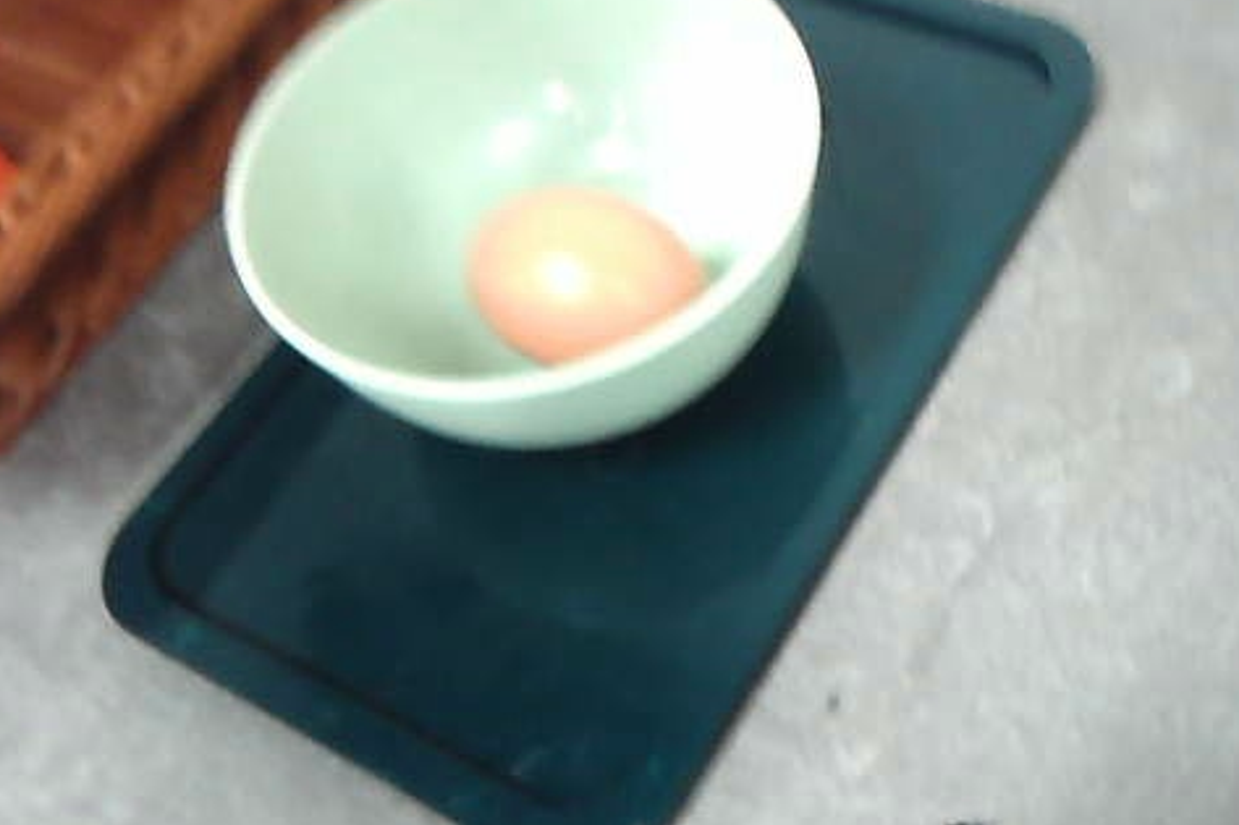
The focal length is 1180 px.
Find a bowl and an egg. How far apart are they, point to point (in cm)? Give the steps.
Bowl: pixel (478, 82), depth ≈ 30.7 cm
Egg: pixel (577, 271), depth ≈ 26.8 cm
Difference across the image ≈ 6.7 cm
Depth difference = 30.7 - 26.8 = 3.9 cm
Total distance = sqrt(difference across the image^2 + depth difference^2) = sqrt(6.7^2 + 3.9^2) = 7.8 cm
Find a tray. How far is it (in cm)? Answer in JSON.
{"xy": [530, 637], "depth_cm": 27.8}
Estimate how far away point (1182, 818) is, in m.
0.249
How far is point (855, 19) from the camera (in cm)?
35.2
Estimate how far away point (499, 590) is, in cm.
28.5
